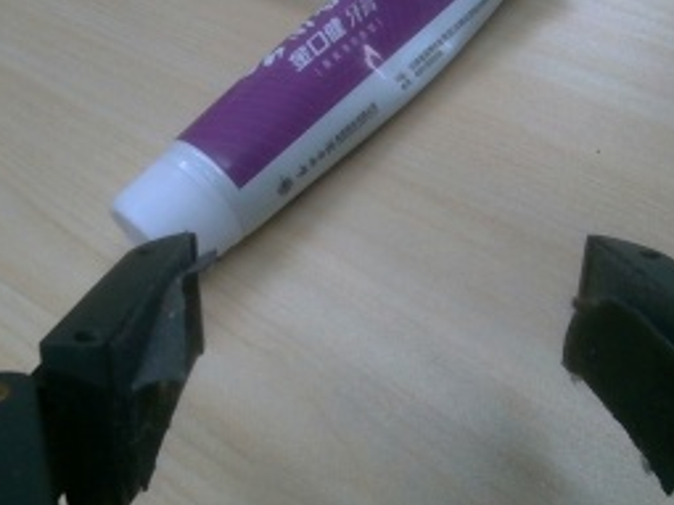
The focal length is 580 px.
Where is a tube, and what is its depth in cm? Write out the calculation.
Pixel: (366, 54)
Opposite edges: (304, 22), (387, 118)
Size in pixels = √((387 - 304)² + (118 - 22)²) = 127 px
True size ≈ 3.4 cm
Depth = focal length × true size / size in pixels = 580 × 3.4 / 127 = 15.5 cm
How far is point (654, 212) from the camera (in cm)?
15.0
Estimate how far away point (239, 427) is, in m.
0.129
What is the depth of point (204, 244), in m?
0.135
